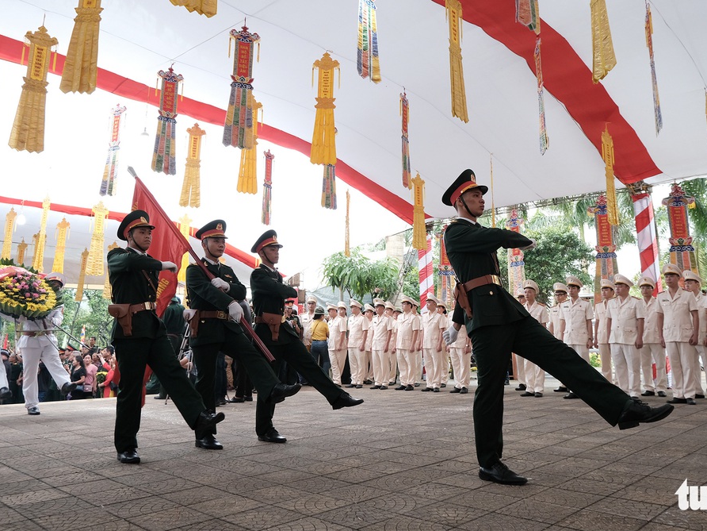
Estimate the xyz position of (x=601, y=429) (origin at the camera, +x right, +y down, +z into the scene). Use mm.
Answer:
(1984, 1304, 4190)

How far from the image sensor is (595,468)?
277 cm

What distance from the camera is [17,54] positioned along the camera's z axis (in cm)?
761

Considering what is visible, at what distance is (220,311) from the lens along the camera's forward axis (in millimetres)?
3893

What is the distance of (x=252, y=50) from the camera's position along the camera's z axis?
694 cm

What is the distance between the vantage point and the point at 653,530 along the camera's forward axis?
1810mm

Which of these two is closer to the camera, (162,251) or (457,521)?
(457,521)

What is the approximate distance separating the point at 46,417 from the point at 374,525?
4986 mm

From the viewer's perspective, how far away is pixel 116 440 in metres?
3.23

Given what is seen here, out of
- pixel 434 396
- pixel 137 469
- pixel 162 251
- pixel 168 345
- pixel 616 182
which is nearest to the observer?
pixel 137 469

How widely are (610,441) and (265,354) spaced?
2525mm

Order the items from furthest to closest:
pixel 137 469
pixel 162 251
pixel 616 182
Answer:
pixel 616 182
pixel 162 251
pixel 137 469

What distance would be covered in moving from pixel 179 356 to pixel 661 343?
6500 millimetres

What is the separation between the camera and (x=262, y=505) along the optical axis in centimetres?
220

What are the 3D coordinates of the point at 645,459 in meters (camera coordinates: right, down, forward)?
(1.67, 1.11, 2.99)

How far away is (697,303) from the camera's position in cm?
641

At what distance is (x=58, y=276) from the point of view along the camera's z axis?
6898 mm

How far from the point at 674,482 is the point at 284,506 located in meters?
1.80

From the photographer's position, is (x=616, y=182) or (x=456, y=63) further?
(x=616, y=182)

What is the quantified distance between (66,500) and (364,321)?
342 inches

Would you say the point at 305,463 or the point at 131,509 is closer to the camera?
the point at 131,509

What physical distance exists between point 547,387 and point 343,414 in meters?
5.54

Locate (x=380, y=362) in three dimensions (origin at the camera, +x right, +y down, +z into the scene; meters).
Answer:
(0.52, 1.88, 10.29)
